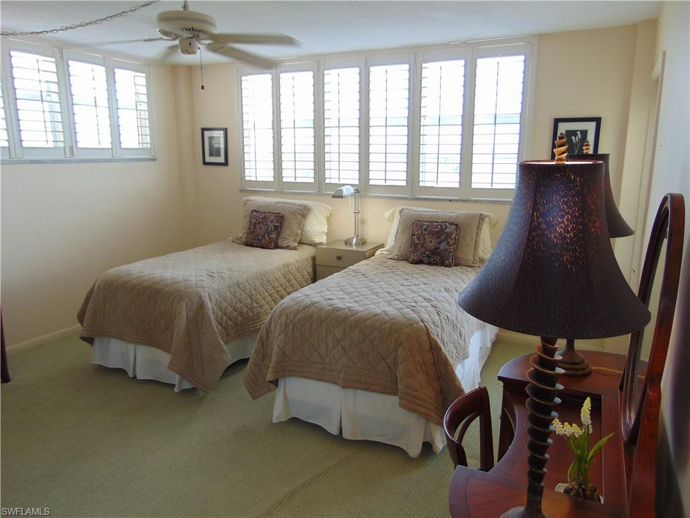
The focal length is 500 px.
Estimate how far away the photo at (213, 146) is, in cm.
533.0
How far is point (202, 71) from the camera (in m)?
2.524
